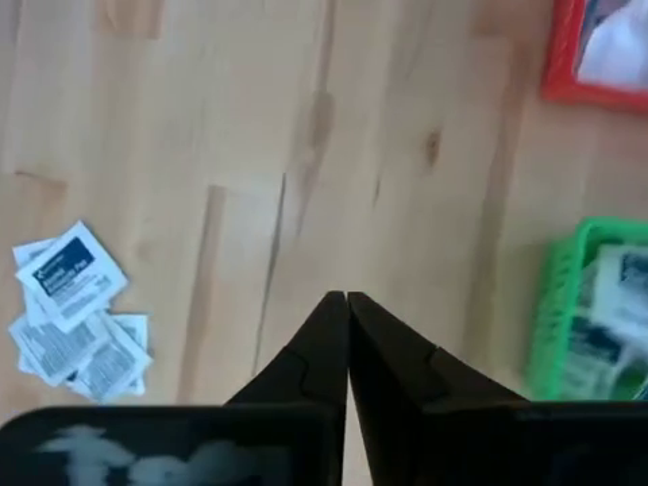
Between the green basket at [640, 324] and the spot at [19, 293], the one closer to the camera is the green basket at [640, 324].
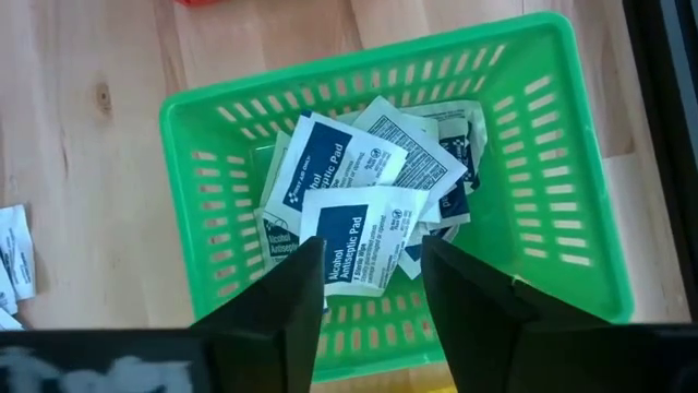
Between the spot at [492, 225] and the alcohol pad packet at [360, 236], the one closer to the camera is the alcohol pad packet at [360, 236].
